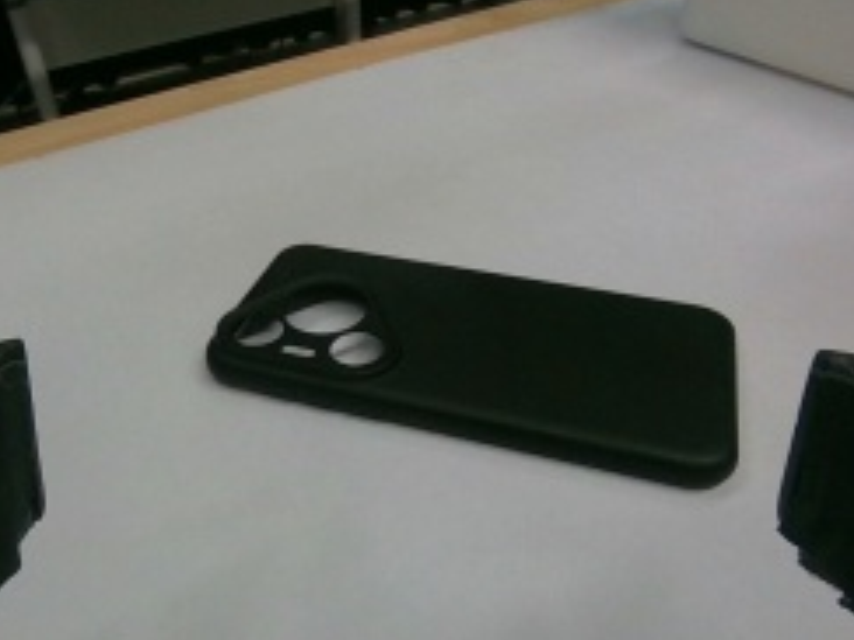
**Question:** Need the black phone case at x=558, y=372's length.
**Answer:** 15.8 cm

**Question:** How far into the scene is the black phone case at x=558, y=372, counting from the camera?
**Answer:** 23.5 cm

